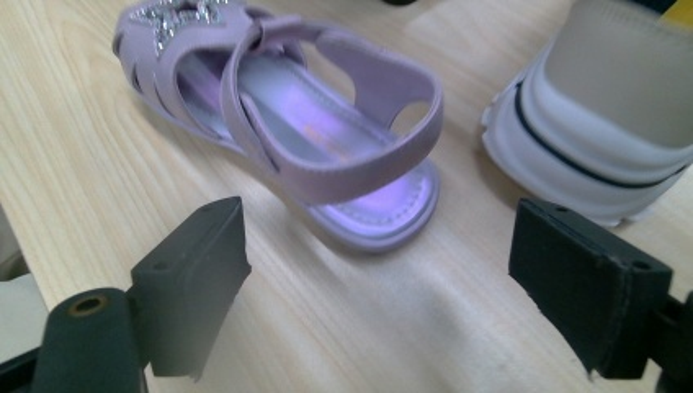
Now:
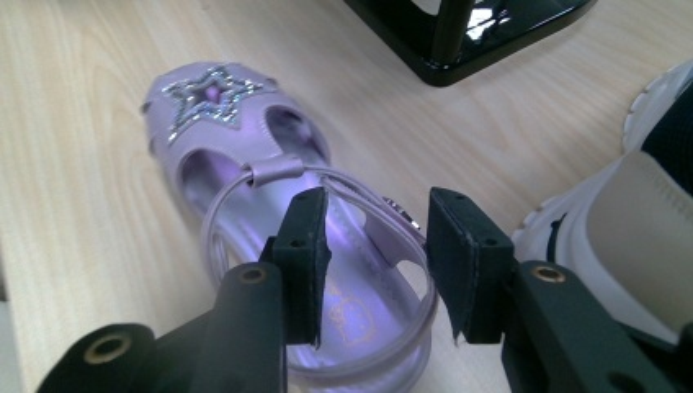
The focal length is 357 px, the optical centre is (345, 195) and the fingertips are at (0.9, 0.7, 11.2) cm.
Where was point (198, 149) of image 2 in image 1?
[190, 50]
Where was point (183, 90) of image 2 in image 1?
[158, 10]
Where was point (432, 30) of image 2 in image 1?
out of view
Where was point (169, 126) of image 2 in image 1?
[152, 42]
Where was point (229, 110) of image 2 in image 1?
[210, 13]
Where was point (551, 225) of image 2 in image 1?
[515, 86]
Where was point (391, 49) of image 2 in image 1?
out of view
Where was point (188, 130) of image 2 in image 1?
[175, 38]
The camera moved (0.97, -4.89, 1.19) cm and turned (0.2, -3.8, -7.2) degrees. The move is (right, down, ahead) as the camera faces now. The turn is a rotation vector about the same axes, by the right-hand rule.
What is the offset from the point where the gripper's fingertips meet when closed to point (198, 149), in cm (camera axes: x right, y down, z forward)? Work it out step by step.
In image 1: (190, 50)
Lens distortion: small
Without the rotation = (190, 50) rotated by (-0.2, 3.8, 7.2) degrees = (236, 39)
Disparity in y = 39 - 149 = -110 px
Pixels from centre = 39 - 195 = -156 px
Depth = (focal length * move down - pixels from centre * move ahead) / disparity = (357 * (-4.89) - (-156) * 1.19) / (-110) = (-1745.73 - (-185.64)) / (-110) = -1560.09 / (-110) = 14.2 cm
Right of the camera = (x - centre x) * depth / focal length = (198 - 345) * 14.2 / 357 = -5.8 cm
Down from the camera = (y - centre y) * depth / focal length = (149 - 195) * 14.2 / 357 = -1.8 cm
From the fingertips = (right, down, depth) - fingertips = (-5.8, -1.8, 14.2) - (0.9, 0.7, 11.2) = (-6.7, -2.5, 3.0) cm
Between the fingers? no
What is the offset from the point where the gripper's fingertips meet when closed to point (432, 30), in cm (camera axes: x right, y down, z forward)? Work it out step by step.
In image 1: out of view, so can't triangulate
Estimated depth ≈ 21.2 cm
Right of the camera = (x - centre x) * depth / focal length = (432 - 345) * 21.2 / 357 = 5.2 cm
Down from the camera = (y - centre y) * depth / focal length = (30 - 195) * 21.2 / 357 = -9.8 cm
From the fingertips = (right, down, depth) - fingertips = (5.2, -9.8, 21.2) - (0.9, 0.7, 11.2) = (4.3, -10.5, 10.0) cm
Between the fingers? no
